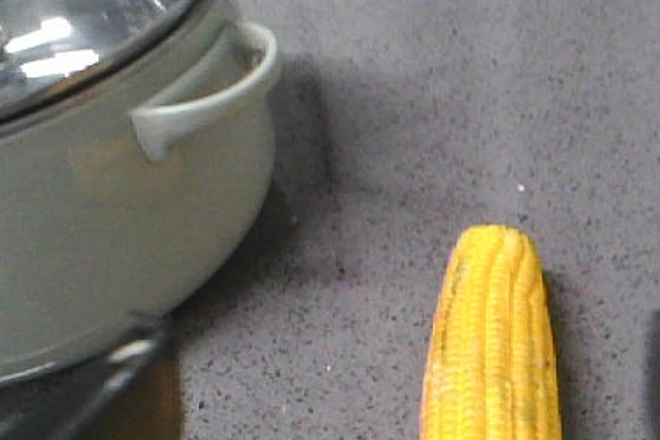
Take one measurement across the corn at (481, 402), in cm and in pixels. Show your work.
Physical size ~ 4.8 cm
Opposite edges: (423, 402), (557, 402)
Size in the image = 557 - 423 = 134 px
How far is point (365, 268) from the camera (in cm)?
42.1
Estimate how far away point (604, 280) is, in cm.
40.0
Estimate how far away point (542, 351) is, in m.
0.33
